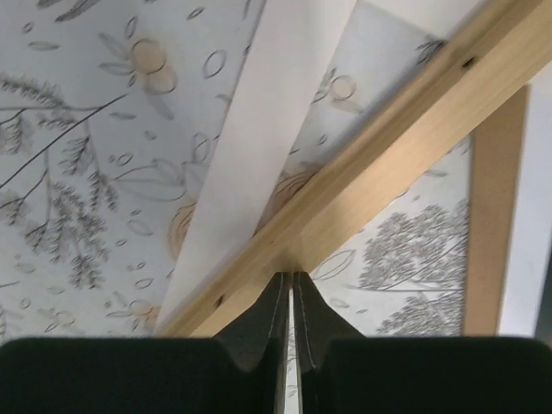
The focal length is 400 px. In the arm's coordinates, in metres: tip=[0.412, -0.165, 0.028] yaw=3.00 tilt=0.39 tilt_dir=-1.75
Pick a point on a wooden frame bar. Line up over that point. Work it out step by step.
Wooden frame bar: pixel (523, 28)
Spot straight below the gripper: (293, 252)
Error right in the image ≈ 0.065 m
Error up in the image ≈ 0.083 m
Image right, in the arm's axes = (cos(yaw), sin(yaw)) = (cos(3.00), sin(3.00)) = (-0.990, 0.141)
Image up, in the arm's axes = (-sin(yaw), cos(yaw)) = (-0.141, -0.990)
Move = error right · image right + error up · image up = 0.065 · (-0.990, 0.141) + 0.083 · (-0.141, -0.990) = (-0.076, -0.073) m
Target = tip + move = (0.412, -0.165) + (-0.076, -0.073) = (0.336, -0.238) m
Distance to move = √((-0.076)² + (-0.073)²) = 0.105 m
Lined up before the move (within 0.02 m)? 0.105 ≥ 0.02, so no
